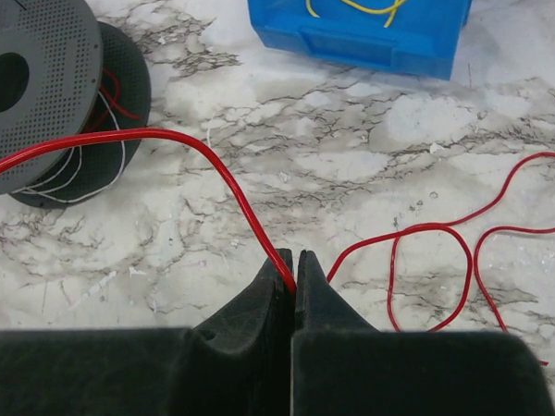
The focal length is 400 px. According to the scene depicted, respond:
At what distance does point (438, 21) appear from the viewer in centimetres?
31.1

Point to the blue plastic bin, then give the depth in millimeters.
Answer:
[361,42], 278 millimeters

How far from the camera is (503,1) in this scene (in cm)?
30.3

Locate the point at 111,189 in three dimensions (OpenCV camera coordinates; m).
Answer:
(-0.155, -0.017, 0.390)

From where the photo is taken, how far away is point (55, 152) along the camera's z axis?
328 mm

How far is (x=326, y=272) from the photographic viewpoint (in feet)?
1.027

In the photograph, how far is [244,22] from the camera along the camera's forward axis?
376 mm

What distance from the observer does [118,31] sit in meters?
0.416

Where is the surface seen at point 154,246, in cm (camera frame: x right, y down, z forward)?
(-10.8, 3.4, 36.6)

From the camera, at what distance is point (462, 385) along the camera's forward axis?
0.030 m

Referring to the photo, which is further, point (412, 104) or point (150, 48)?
point (150, 48)

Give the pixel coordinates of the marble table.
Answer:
[333,132]

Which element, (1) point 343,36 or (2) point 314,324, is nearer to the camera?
(2) point 314,324

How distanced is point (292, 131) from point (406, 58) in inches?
4.35

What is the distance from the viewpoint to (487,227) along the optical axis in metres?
0.280

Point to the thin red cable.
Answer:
(148, 135)

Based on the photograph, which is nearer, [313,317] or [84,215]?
[313,317]

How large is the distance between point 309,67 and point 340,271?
0.176 meters

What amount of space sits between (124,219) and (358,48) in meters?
0.253

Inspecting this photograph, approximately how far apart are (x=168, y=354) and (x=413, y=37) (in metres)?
0.282
